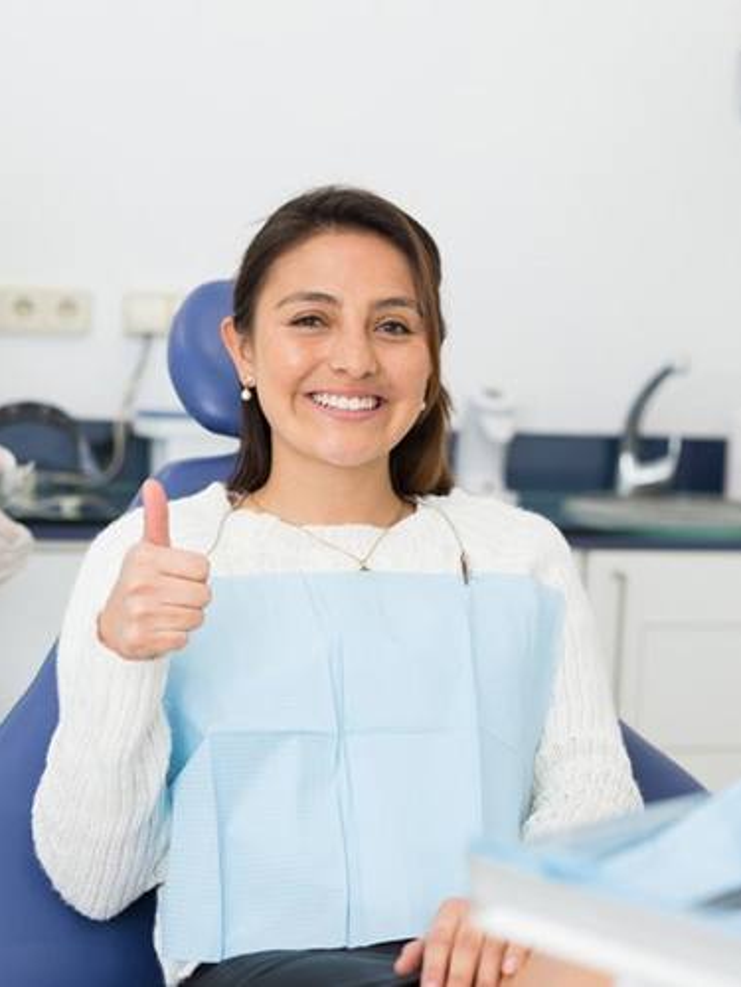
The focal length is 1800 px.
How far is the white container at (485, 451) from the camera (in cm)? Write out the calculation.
Opposite edges: (489, 386), (489, 496)
True span ≈ 18.4 cm
Apparent span = 496 - 386 = 110 px
Distance = focal length * true span / apparent span = 1800 * 18.4 / 110 = 301.1 cm
